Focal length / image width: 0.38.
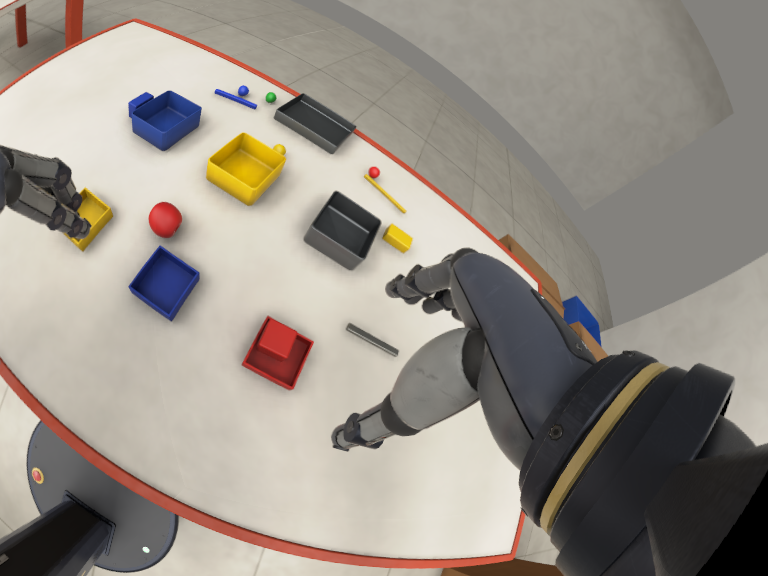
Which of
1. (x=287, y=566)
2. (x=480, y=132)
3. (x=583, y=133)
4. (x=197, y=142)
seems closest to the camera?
(x=197, y=142)

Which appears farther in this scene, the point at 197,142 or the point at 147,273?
the point at 197,142

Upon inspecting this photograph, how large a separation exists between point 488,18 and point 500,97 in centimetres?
159.0

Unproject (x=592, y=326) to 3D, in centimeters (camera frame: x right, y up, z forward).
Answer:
(220.1, -40.7, 255.0)

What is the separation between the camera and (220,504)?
24.8 cm

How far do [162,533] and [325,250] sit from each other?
903 mm

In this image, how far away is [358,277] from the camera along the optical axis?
0.49 m

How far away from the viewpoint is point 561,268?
10.261 feet

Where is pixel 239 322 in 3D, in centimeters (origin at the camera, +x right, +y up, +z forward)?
(-19.2, -4.6, 35.7)

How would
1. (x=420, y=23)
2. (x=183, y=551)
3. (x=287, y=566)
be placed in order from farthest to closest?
(x=420, y=23) > (x=287, y=566) > (x=183, y=551)

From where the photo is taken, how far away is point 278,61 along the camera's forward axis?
1.86 metres

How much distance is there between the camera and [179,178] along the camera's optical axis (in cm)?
37.2

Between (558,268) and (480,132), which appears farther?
(480,132)

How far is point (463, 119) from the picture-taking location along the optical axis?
10.914 feet

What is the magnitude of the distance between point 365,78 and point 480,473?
3.17m

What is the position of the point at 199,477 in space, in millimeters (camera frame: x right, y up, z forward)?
(-219, -225, 250)

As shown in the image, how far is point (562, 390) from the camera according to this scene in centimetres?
6.4

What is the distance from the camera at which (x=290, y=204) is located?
18.56 inches

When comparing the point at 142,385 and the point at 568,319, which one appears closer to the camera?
the point at 142,385

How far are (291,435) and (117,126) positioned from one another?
61.1 cm

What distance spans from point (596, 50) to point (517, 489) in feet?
20.52

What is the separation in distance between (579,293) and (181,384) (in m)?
4.05

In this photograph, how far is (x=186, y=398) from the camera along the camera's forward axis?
0.28 meters
